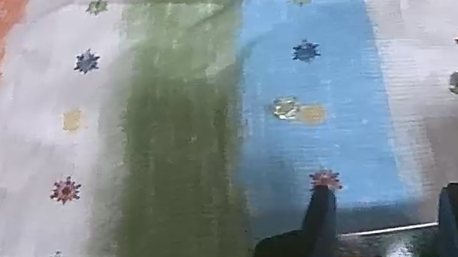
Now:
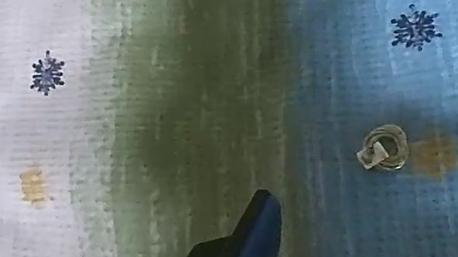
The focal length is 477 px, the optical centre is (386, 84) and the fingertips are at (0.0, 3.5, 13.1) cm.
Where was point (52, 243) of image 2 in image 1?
[79, 154]
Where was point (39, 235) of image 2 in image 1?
[70, 150]
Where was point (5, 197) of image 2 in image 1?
[45, 130]
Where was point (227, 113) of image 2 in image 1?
[198, 87]
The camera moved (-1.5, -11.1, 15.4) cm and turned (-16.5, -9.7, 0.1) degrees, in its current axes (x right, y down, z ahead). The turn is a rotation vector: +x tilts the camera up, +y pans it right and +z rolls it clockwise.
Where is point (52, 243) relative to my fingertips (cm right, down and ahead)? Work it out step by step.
In image 1: (79, 154)
Lens distortion: too large to triangulate
Depth ≈ 16.8 cm
Right of the camera ≈ -15.1 cm
Down from the camera ≈ 7.2 cm
Offset = (right, down, depth) − fingertips = (-15.1, 7.2, 16.8) − (0.0, 3.5, 13.1) = (-15.1, 3.7, 3.7) cm
Is that point where the fingertips would close? no
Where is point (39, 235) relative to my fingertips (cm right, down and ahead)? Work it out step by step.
In image 1: (70, 150)
Lens distortion: too large to triangulate
Depth ≈ 16.8 cm
Right of the camera ≈ -15.9 cm
Down from the camera ≈ 6.9 cm
Offset = (right, down, depth) − fingertips = (-15.9, 6.9, 16.8) − (0.0, 3.5, 13.1) = (-15.9, 3.4, 3.7) cm
Is that point where the fingertips would close? no
